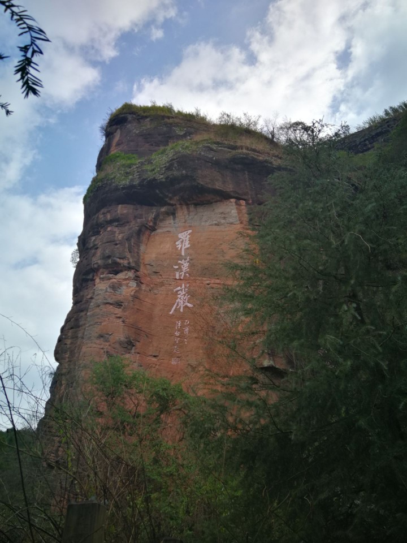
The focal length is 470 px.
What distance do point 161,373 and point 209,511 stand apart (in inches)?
219

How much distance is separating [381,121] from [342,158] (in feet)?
34.0

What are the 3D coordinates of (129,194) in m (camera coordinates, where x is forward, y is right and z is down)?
(13.13, -2.07, -2.16)

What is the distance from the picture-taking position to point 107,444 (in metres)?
4.92

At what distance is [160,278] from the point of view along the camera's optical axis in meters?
11.9

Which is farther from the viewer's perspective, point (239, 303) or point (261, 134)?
point (261, 134)

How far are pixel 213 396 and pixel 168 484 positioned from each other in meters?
1.31

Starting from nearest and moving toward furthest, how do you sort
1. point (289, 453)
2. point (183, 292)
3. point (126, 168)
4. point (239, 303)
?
point (289, 453) → point (239, 303) → point (183, 292) → point (126, 168)

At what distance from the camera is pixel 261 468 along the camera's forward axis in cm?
449

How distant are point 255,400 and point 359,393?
3.85ft

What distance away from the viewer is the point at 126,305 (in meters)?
11.2

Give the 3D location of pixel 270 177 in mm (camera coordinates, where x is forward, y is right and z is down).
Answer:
(12469, 1781, -2487)

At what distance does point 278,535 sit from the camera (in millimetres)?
4453

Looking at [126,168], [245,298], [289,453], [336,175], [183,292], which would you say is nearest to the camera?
[289,453]

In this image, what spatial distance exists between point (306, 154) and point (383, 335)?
263 inches

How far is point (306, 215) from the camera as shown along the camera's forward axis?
6.53 meters

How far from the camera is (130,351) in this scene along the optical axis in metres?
10.5

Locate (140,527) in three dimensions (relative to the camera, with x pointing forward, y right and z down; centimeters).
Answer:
(481, -65, 262)

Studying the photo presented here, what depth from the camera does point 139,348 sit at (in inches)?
419

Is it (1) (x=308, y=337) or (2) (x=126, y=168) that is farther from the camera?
(2) (x=126, y=168)

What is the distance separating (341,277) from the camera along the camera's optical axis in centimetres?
550

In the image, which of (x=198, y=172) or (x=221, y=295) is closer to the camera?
(x=221, y=295)

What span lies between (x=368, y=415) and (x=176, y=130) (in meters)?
12.8
